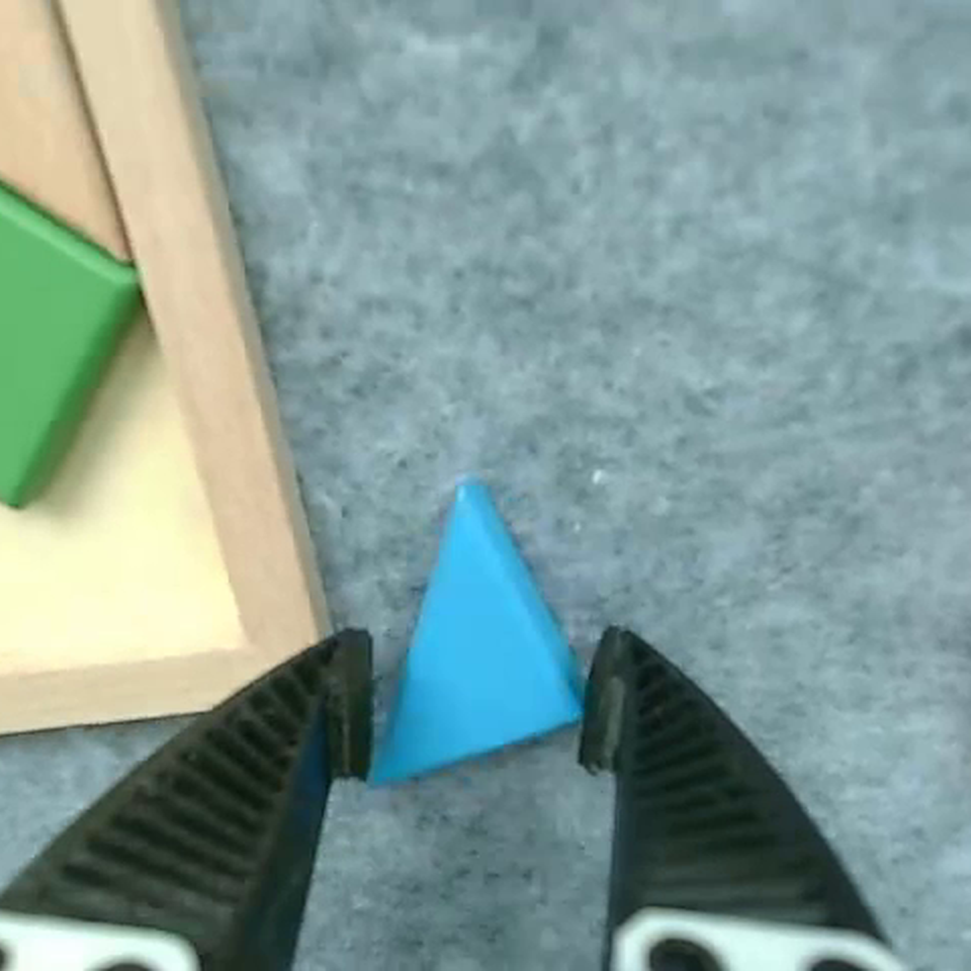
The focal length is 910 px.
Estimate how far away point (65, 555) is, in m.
0.125
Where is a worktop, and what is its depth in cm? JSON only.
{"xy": [670, 243], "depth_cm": 10.7}
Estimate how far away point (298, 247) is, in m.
0.110
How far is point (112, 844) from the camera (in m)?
0.085
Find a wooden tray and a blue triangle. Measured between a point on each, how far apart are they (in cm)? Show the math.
Wooden tray: pixel (215, 405), depth ≈ 10.9 cm
Blue triangle: pixel (478, 648), depth ≈ 11.7 cm
Difference across the image ≈ 4.4 cm
Depth difference = 11.7 - 10.9 = 0.8 cm
Straight-line distance = √(difference across the image² + depth difference²) = √(4.4² + 0.8²) = 4.5 cm
